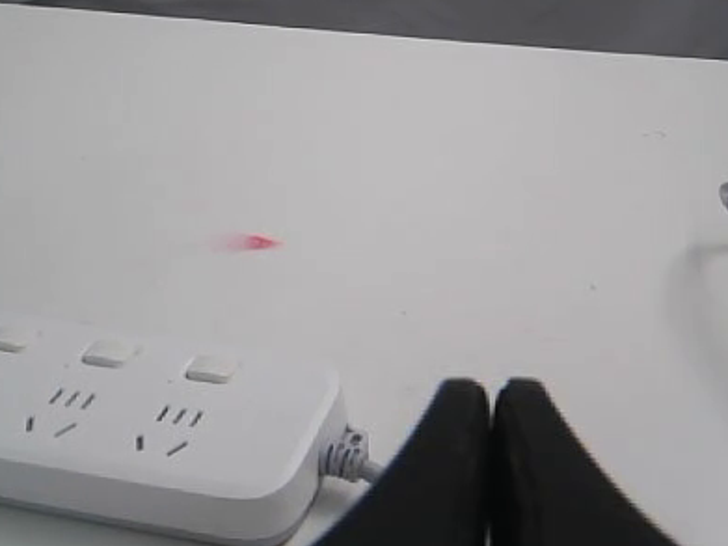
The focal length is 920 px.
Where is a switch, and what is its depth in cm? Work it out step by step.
Location: (209, 368)
Endpoints: (187, 369), (235, 369)
Size in pixels = 235 - 187 = 48 px
Real size ≈ 1.8 cm
Depth = focal length · real size / size in pixels = 920 · 1.8 / 48 = 34.5 cm
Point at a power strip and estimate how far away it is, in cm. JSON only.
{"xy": [168, 436], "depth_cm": 31.9}
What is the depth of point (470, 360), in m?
0.400
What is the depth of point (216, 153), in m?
0.553
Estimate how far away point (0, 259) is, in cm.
45.8
